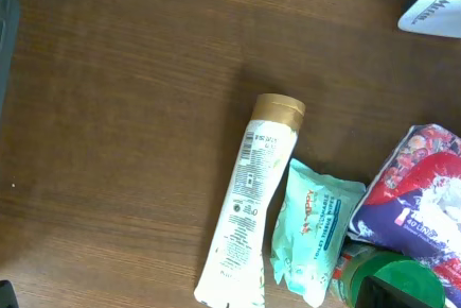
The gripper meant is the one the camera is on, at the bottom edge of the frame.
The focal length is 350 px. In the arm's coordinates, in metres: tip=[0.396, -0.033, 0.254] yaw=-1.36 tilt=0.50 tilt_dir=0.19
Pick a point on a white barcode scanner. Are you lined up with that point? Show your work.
White barcode scanner: at (454, 10)
Going straight down, the gripper lands at: (184, 218)
Gap right in the picture ≈ 0.252 m
Gap up in the picture ≈ 0.201 m
Picture right, in the arm's axes = (cos(yaw), sin(yaw)) = (cos(-1.36), sin(-1.36)) = (0.209, -0.978)
Picture up, in the arm's axes = (-sin(yaw), cos(yaw)) = (0.978, 0.209)
Move = gap right × picture right + gap up × picture up = 0.252 × (0.209, -0.978) + 0.201 × (0.978, 0.209) = (0.249, -0.204) m
Goal = tip + move = (0.396, -0.033) + (0.249, -0.204) = (0.645, -0.237) m
Distance to move = √(0.249² + (-0.204)²) = 0.322 m
Lined up (within 0.02 m)? 0.322 ≥ 0.02, so no
